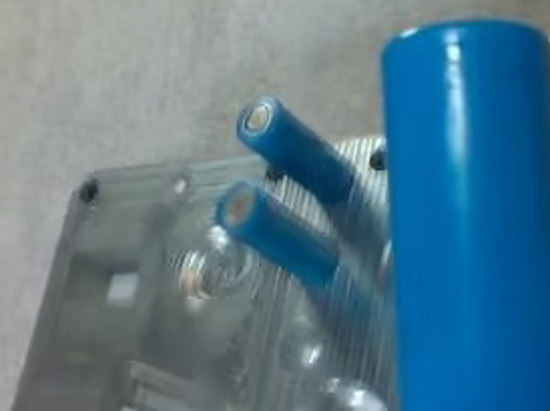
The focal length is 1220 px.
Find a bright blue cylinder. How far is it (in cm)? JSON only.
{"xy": [251, 213], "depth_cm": 38.9}
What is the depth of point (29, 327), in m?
0.572
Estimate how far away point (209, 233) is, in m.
0.458
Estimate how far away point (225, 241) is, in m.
0.453
